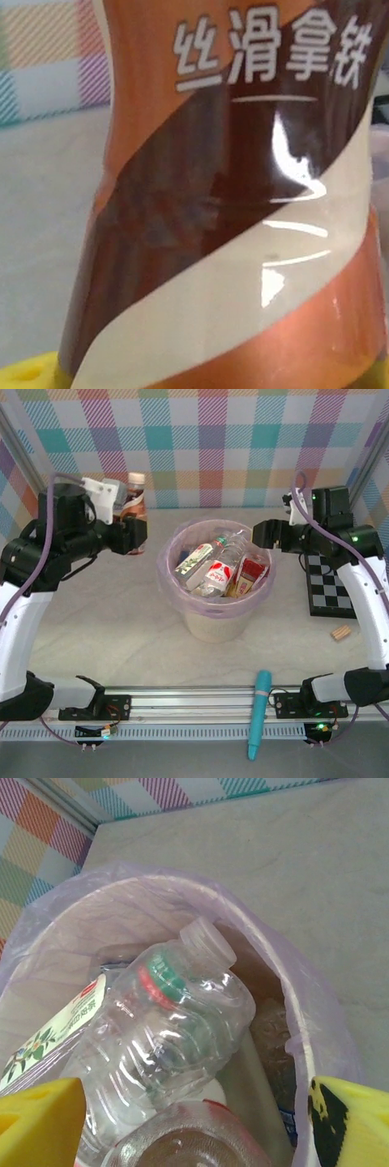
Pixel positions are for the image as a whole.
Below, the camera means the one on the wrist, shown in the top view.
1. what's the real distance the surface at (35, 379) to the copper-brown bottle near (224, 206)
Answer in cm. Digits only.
4.4
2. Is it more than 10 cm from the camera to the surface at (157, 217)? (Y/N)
N
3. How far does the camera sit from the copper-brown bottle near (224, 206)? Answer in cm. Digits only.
5.9
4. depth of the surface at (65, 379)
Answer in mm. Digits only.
65
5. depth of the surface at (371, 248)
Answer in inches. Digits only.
2.5
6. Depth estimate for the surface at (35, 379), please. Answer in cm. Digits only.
7.7
